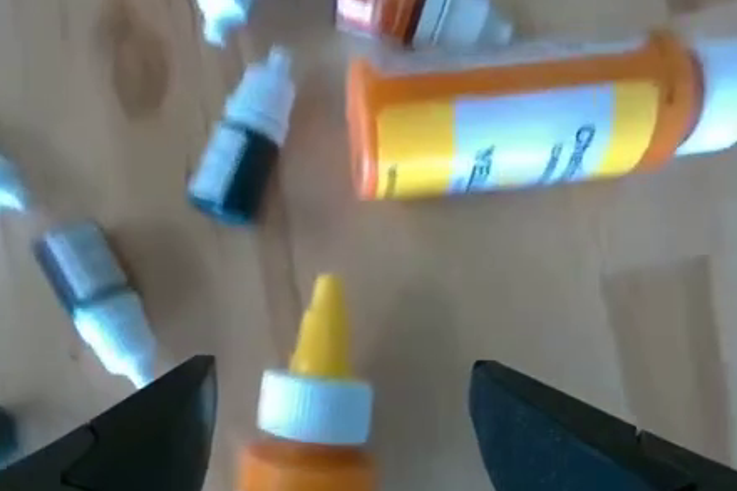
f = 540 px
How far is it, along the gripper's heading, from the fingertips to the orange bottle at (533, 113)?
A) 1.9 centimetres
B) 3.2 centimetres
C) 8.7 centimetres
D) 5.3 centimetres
B
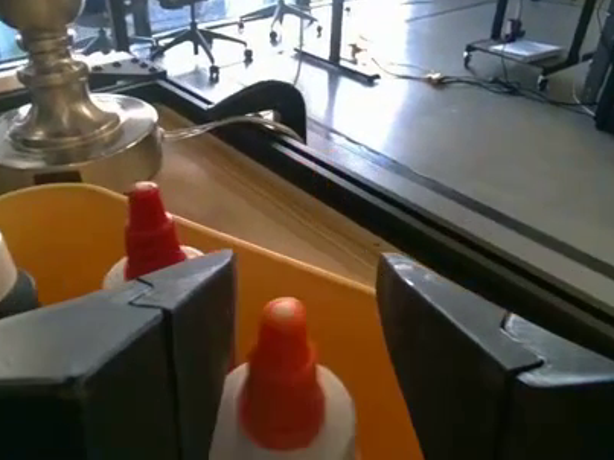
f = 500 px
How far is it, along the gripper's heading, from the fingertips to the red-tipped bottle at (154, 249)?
0.9 centimetres
